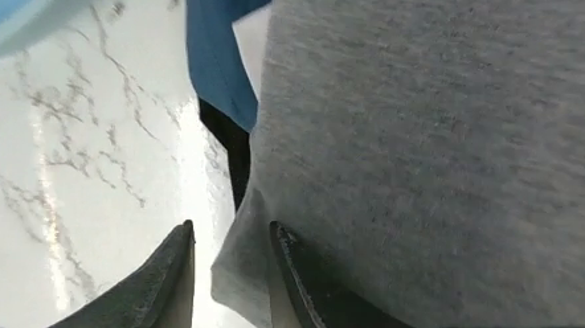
Does aligning the hand with the grey cloth at (458, 136) involve moving right?
=> yes
Depth reading at the grey cloth at (458, 136)? No need to be exact.
=> 12 centimetres
